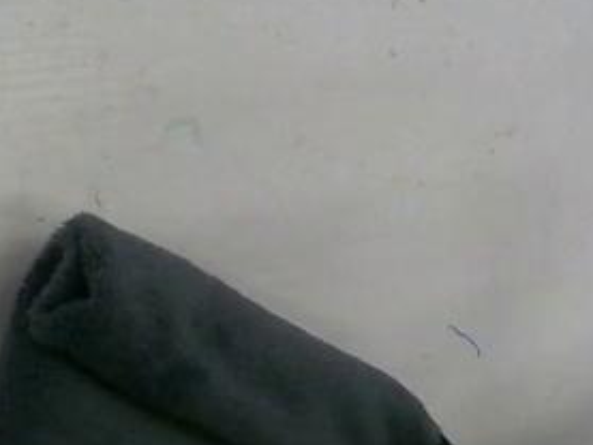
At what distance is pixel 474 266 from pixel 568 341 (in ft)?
0.260

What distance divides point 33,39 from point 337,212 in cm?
11.7

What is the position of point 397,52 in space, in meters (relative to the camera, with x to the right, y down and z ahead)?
(0.037, -0.061, 0.317)

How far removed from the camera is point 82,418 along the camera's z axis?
203 millimetres

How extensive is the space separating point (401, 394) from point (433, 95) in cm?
12.4

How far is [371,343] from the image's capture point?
303mm

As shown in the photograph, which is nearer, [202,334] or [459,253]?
[202,334]

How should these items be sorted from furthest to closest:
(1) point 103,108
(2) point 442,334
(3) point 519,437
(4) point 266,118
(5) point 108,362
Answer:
(3) point 519,437 > (2) point 442,334 > (4) point 266,118 > (1) point 103,108 > (5) point 108,362

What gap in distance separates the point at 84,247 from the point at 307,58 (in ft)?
0.379

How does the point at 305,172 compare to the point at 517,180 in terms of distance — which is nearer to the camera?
the point at 305,172

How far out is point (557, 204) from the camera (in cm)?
38.2

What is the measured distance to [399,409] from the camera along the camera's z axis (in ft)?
0.847

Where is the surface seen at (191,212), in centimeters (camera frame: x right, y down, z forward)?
(-3.2, -0.2, 25.5)

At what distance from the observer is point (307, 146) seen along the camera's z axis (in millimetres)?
286

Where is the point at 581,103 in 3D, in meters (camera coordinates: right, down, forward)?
(0.130, -0.053, 0.396)

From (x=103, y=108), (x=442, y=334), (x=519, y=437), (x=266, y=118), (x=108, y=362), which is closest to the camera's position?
(x=108, y=362)

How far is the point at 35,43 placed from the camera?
226 millimetres

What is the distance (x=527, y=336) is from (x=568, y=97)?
0.110 metres

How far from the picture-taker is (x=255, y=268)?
270 millimetres

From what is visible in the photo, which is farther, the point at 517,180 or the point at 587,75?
the point at 587,75

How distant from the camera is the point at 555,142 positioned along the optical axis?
1.255 ft

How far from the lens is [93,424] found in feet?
0.671

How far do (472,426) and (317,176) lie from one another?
0.425 ft
